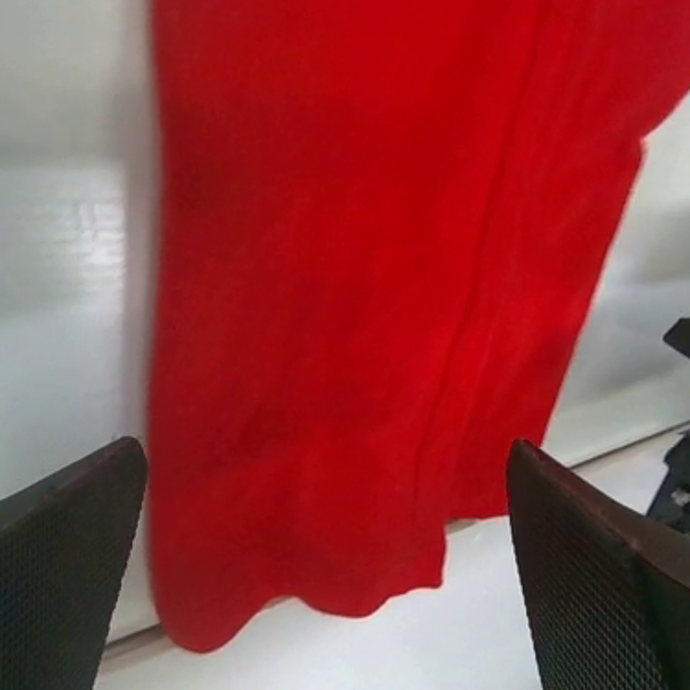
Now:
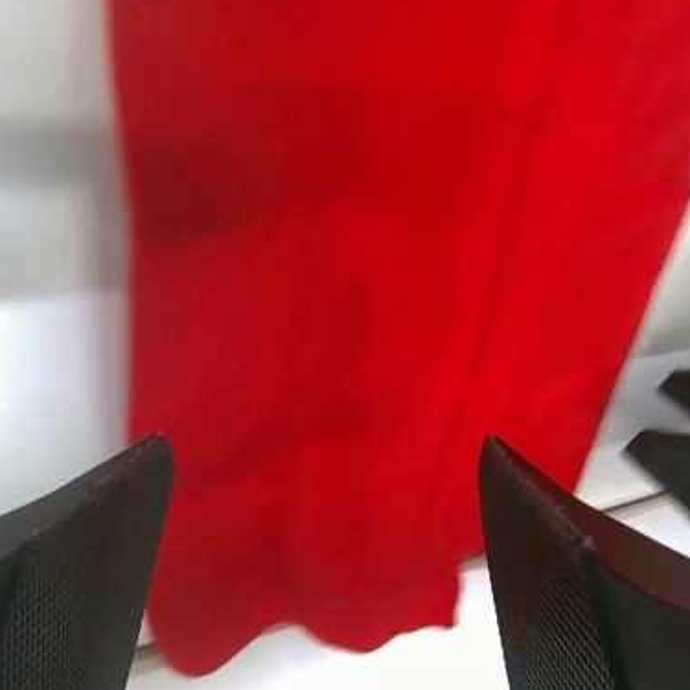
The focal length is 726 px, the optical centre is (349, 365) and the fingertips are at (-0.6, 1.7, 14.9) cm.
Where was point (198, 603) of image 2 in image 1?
[201, 582]
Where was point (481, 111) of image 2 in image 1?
[468, 93]
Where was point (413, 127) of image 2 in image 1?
[410, 110]
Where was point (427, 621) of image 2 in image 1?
[417, 583]
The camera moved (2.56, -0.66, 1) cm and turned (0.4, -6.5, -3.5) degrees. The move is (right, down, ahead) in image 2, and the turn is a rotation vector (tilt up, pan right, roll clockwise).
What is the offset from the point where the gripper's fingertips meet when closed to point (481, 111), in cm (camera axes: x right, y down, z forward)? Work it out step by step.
Same point in image 1: (468, 93)
Lens distortion: small
With the camera's turn undone = (468, 93) rotated by (-0.4, 6.5, 3.5) degrees = (571, 102)
Disparity in x = 571 − 481 = 90 px
Pixels from centre = 571 − 349 = 222 px
Depth = (focal length × move right − pixels from centre × move ahead) ÷ disparity = (726 × 2.56 − 222 × 1) ÷ 90 = (1858.56 − 222) ÷ 90 = 1636.56 ÷ 90 = 18.2 cm
Right of the camera = (x − centre x) × depth ÷ focal length = (481 − 349) × 18.2 ÷ 726 = 3.3 cm
Down from the camera = (y − centre y) × depth ÷ focal length = (111 − 365) × 18.2 ÷ 726 = -6.4 cm
Offset = (right, down, depth) − fingertips = (3.3, -6.4, 18.2) − (-0.6, 1.7, 14.9) = (3.9, -8.1, 3.3) cm
Would closing now pinch that exact spot? no
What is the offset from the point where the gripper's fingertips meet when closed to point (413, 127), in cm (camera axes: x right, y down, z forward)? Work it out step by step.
Same point in image 1: (410, 110)
Lens distortion: small
With the camera's turn undone = (410, 110) rotated by (-0.4, 6.5, 3.5) degrees = (509, 118)
Disparity in x = 509 − 413 = 96 px
Pixels from centre = 509 − 349 = 160 px
Depth = (focal length × move right − pixels from centre × move ahead) ÷ disparity = (726 × 2.56 − 160 × 1) ÷ 96 = (1858.56 − 160) ÷ 96 = 1698.56 ÷ 96 = 17.7 cm
Right of the camera = (x − centre x) × depth ÷ focal length = (413 − 349) × 17.7 ÷ 726 = 1.6 cm
Down from the camera = (y − centre y) × depth ÷ focal length = (127 − 365) × 17.7 ÷ 726 = -5.8 cm
Offset = (right, down, depth) − fingertips = (1.6, -5.8, 17.7) − (-0.6, 1.7, 14.9) = (2.2, -7.5, 2.8) cm
Would closing now pinch that exact spot? no
